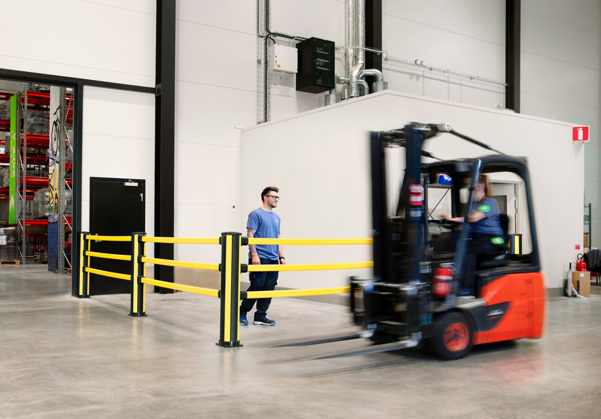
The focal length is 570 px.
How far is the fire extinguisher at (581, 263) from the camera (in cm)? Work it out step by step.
Edges: (581, 253), (581, 271)
Physical size ≈ 36.3 cm
Size in pixels = 271 - 253 = 18 px
Distance from the camera = focal length * physical size / size in pixels = 570 * 36.3 / 18 = 1149.5 cm
